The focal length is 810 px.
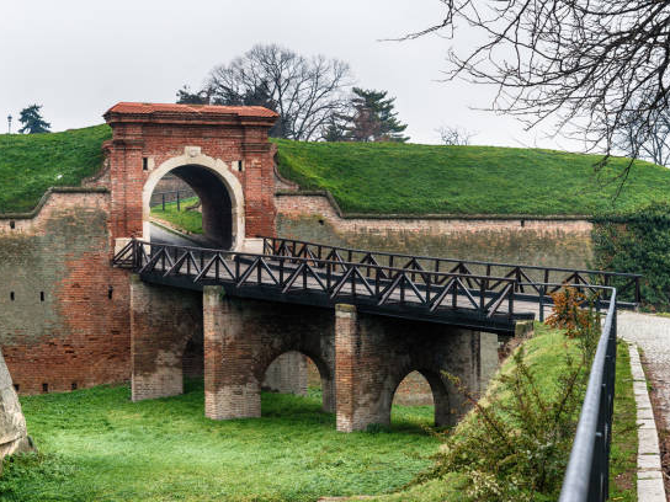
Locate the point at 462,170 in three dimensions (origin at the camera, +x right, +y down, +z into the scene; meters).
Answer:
(4.59, -2.90, 29.08)

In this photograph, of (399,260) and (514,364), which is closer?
(514,364)

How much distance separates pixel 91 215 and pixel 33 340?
12.2 ft

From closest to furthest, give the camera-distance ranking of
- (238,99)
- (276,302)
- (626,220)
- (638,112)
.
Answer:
(638,112) < (276,302) < (626,220) < (238,99)

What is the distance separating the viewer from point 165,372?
70.6 feet

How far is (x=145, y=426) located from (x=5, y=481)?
18.6 feet

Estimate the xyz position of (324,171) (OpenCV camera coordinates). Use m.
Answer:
(-0.35, -2.63, 26.83)

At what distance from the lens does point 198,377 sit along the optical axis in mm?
23068

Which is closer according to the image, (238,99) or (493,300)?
(493,300)

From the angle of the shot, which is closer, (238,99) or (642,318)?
(642,318)

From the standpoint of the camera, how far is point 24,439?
14.2 meters

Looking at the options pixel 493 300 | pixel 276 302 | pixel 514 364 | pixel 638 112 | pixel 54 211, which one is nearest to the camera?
pixel 638 112

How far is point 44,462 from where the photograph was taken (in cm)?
1398

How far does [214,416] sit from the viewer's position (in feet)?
61.6

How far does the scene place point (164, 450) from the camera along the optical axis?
1577 cm

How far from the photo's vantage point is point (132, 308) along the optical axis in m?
21.3

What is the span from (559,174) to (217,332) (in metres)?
16.4

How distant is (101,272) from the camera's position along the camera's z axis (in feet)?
73.8

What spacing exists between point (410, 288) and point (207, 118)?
9186 millimetres

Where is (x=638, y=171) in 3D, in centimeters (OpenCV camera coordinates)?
(1168, -306, 3103)

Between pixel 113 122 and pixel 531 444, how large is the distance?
60.3 ft

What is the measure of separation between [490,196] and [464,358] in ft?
34.9

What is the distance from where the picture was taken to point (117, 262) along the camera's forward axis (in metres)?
22.2
